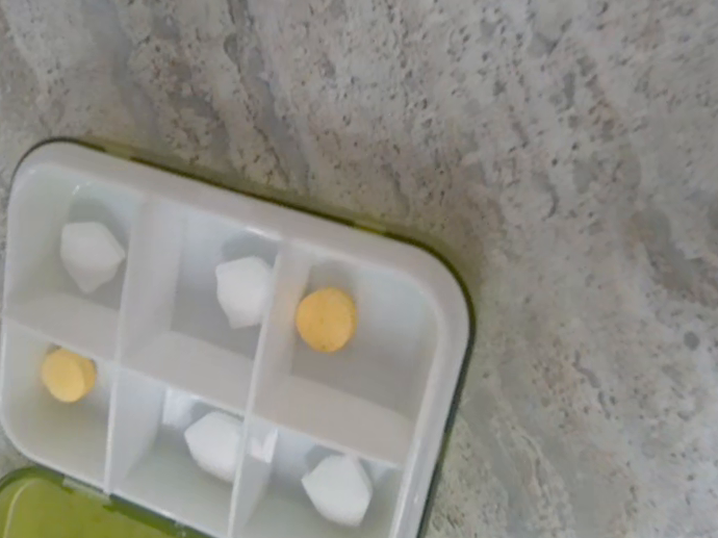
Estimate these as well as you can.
Estimate the physical length of the white plastic pillbox tray from the picture. No need to be exact.
98 mm
Would a 30 mm slot accommodate the white plastic pillbox tray widthwise? Answer yes or no.
no
Depth of the white plastic pillbox tray from the viewer? No need to be exact.
145 mm
